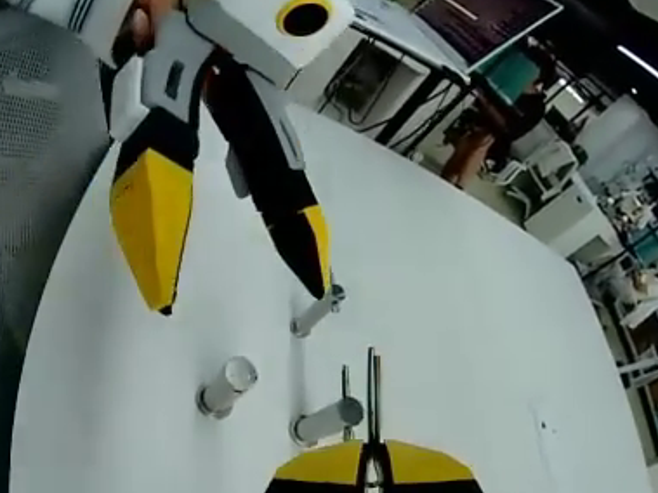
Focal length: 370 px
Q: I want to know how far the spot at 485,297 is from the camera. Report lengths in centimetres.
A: 51.5 cm
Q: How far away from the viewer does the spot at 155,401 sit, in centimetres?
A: 20.6 cm
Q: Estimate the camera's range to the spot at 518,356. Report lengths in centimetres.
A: 47.4 cm
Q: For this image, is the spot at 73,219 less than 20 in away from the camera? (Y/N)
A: Y
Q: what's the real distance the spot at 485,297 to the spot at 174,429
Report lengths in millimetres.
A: 463 mm
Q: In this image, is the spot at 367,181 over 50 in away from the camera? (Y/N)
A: N
